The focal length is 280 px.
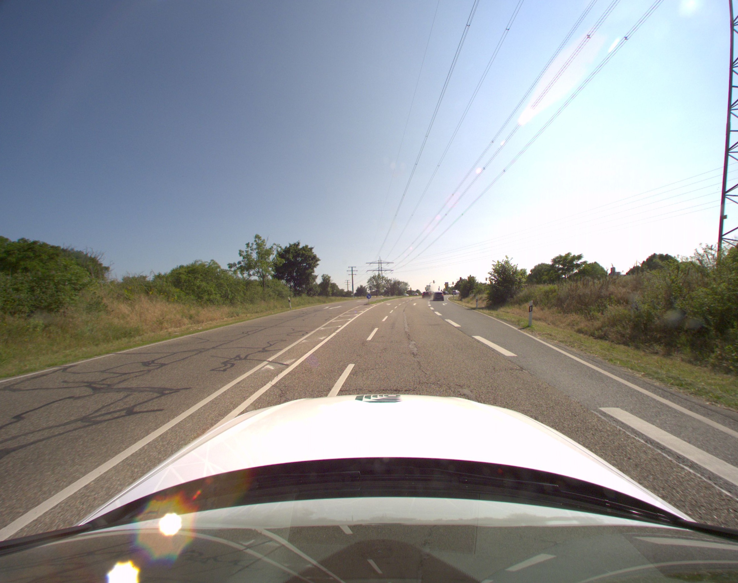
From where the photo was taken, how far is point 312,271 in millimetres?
39491

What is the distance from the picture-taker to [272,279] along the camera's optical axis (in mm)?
33095

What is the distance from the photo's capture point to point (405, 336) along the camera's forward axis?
30.5 feet

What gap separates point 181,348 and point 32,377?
273 cm

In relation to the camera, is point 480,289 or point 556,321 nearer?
point 556,321

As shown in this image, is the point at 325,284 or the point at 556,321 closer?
the point at 556,321

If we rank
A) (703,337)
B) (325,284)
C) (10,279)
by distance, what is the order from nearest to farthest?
(703,337) < (10,279) < (325,284)

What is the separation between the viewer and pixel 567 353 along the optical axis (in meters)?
6.57

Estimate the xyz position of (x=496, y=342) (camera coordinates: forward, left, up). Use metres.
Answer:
(8.05, -3.57, -1.53)

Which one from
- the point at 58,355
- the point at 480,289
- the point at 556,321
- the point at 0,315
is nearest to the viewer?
the point at 58,355

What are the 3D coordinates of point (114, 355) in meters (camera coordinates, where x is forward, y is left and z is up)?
(7.15, 6.73, -1.67)

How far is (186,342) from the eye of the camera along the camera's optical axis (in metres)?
9.01

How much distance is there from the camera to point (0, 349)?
292 inches

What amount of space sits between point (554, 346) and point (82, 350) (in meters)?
13.7

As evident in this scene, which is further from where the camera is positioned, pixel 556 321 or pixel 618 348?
pixel 556 321

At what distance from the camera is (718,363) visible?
559 cm

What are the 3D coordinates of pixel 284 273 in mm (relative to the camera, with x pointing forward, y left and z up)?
(41412, 13486, 2406)

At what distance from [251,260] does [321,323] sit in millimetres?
16519

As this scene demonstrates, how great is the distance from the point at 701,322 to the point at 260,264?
98.5 ft

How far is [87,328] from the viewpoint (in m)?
9.48

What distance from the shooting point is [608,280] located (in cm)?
1340

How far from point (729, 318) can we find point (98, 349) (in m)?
16.9

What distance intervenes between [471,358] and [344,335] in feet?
16.1
